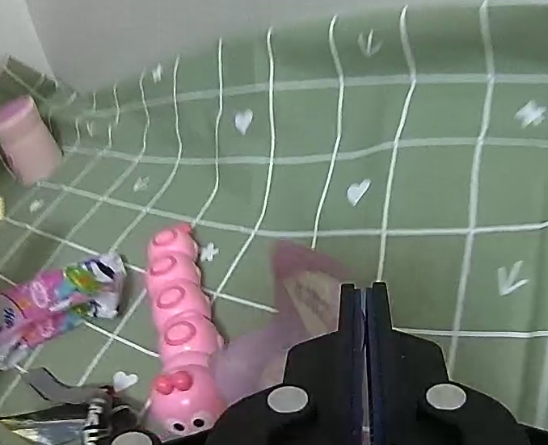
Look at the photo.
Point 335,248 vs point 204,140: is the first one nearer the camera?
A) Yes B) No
A
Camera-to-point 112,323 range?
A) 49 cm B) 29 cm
B
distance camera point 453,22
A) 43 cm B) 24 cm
B
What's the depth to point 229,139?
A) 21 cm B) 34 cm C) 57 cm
B
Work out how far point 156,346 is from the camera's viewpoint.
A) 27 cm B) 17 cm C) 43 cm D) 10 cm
A
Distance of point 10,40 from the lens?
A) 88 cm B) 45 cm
B
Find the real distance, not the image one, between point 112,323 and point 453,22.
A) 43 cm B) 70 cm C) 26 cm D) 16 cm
C
